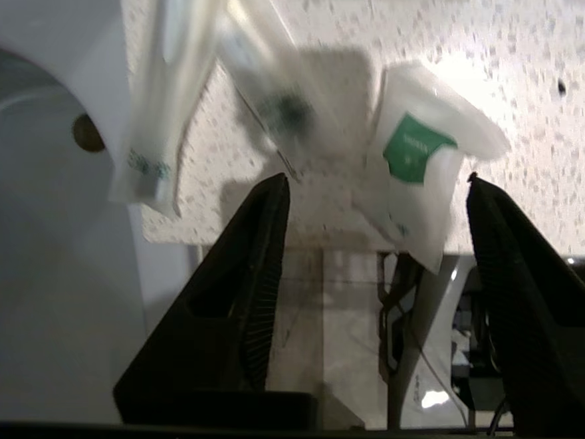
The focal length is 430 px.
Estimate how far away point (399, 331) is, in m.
0.992
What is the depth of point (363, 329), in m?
1.224
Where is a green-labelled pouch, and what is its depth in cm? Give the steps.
Position in the image: (416, 167)
Edge pixels: (401, 181), (431, 128)
Size in the image = √((431 − 401)² + (181 − 128)²) = 61 px
Physical size ≈ 2.7 cm
Depth = focal length × physical size / size in the image = 430 × 2.7 / 61 = 19.0 cm
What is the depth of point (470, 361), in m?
0.979
